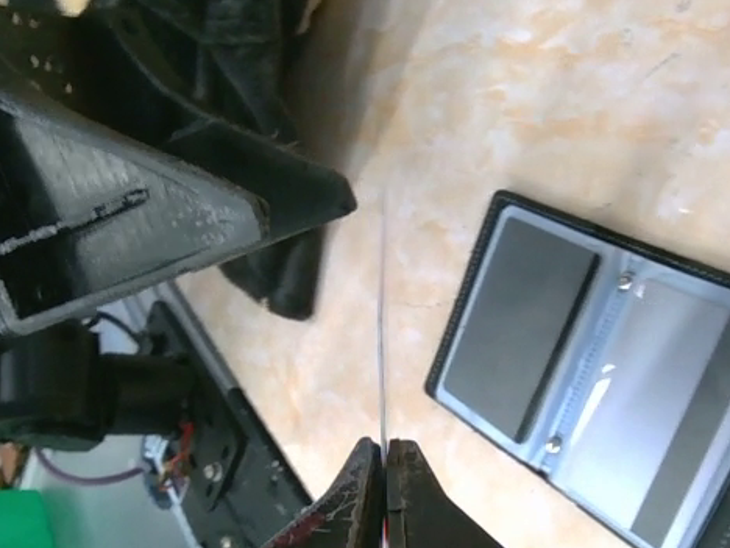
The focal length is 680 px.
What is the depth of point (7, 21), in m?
0.215
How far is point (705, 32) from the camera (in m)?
0.244
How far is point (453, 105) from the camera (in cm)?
33.9
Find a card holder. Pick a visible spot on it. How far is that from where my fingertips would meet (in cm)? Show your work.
Where the fingertips would meet: pixel (391, 450), depth ≈ 14.9 cm
Card holder: pixel (599, 322), depth ≈ 25.9 cm
Ahead = object depth − fingertip depth = 25.9 − 14.9 = 11.0 cm
Right of the fingertips ≈ 7.7 cm
Down from the fingertips ≈ -3.4 cm
Distance = √(ahead² + right² + down²) = √(11.0² + 7.7² + (-3.4)²) = 13.9 cm
